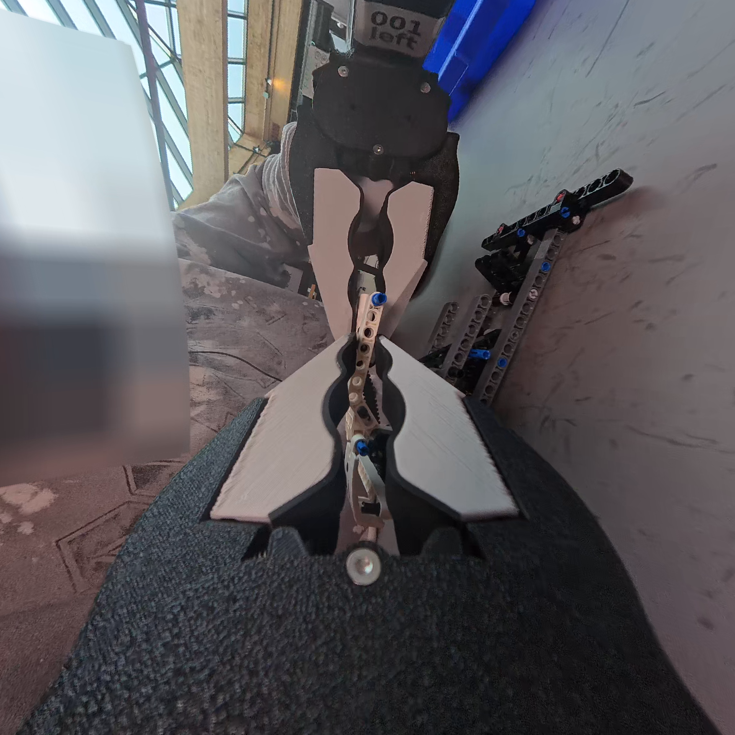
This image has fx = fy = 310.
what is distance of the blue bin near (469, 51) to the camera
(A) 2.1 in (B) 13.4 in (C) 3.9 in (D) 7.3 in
B
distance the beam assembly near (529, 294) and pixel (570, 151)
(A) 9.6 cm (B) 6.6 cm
A
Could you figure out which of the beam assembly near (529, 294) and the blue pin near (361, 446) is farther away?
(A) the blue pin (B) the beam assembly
B
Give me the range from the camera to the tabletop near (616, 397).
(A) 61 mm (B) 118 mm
B
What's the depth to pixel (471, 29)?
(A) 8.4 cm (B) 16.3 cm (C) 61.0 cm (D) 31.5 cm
D
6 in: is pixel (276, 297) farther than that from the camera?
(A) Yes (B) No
A
